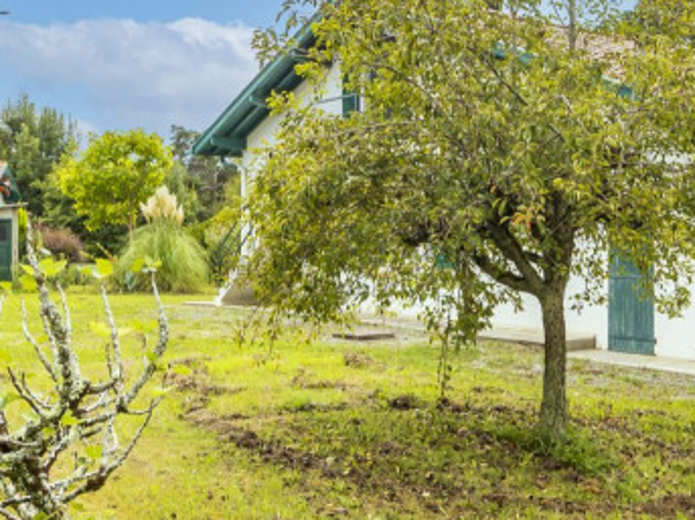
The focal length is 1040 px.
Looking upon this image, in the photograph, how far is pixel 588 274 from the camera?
7930mm

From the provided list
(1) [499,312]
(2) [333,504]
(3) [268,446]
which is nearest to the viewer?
(2) [333,504]

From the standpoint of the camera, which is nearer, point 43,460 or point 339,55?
point 43,460

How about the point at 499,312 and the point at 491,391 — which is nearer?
the point at 491,391

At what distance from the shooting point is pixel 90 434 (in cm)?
248

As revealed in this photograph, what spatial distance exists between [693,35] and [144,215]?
22378mm

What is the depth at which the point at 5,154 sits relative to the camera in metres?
39.1

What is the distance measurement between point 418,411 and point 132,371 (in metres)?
2.77

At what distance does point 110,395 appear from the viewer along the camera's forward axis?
250cm

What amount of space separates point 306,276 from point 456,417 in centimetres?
231

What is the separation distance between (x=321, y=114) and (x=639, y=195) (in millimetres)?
2237

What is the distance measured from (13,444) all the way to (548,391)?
18.4ft

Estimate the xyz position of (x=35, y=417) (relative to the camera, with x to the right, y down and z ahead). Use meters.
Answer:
(-0.65, 0.33, 2.33)

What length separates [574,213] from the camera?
6.78m

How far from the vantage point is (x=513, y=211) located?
23.3 feet

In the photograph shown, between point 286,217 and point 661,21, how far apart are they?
9.62ft

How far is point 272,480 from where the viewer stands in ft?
22.8

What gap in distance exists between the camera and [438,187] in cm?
657

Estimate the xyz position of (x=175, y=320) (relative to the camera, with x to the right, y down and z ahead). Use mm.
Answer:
(-2852, 1029, 18339)

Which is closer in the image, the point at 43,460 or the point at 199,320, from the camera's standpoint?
the point at 43,460

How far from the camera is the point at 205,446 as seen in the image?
26.7 feet

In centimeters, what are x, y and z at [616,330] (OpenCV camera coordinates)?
(382, 100, 1432)

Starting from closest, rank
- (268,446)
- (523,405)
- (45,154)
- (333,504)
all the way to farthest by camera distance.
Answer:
(333,504)
(268,446)
(523,405)
(45,154)
